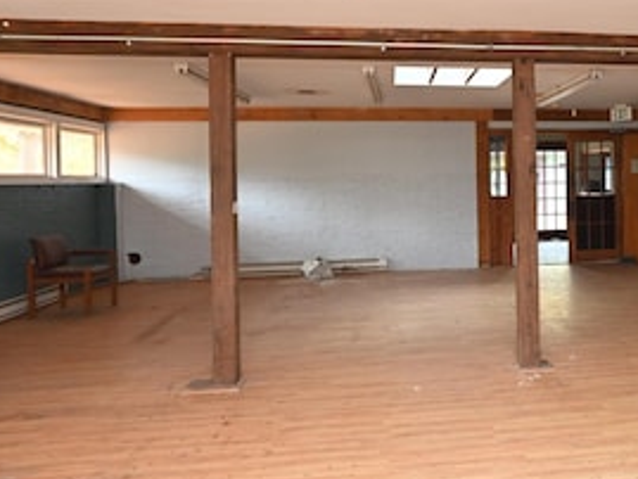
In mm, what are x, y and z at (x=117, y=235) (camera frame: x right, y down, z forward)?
(-2488, -94, 9490)

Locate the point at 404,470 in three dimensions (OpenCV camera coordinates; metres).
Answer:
(0.42, 1.07, 3.07)

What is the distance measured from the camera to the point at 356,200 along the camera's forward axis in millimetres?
9130

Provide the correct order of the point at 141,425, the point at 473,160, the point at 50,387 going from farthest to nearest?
the point at 473,160 → the point at 50,387 → the point at 141,425

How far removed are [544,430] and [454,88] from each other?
4.75m

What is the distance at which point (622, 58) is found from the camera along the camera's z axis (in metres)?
4.12

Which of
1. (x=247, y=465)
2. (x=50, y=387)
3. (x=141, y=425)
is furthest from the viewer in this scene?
(x=50, y=387)

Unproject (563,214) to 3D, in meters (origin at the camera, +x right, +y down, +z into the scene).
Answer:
(3.94, -0.38, 9.72)

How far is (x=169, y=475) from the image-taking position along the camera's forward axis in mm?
3322

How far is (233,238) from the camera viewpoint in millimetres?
4541

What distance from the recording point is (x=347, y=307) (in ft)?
22.8

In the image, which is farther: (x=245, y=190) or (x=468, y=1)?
(x=245, y=190)

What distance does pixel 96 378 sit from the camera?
16.5 ft

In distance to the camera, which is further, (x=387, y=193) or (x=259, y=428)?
(x=387, y=193)

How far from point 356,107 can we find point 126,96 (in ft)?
9.20

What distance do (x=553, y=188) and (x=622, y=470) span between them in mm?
7451

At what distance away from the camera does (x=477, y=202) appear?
8942 mm

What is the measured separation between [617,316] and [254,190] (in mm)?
5302

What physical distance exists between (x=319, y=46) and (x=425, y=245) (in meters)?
5.20

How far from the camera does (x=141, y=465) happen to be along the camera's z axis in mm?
3465

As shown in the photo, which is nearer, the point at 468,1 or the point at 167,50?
the point at 468,1

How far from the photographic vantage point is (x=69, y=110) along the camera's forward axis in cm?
848

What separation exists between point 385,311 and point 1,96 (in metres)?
4.28
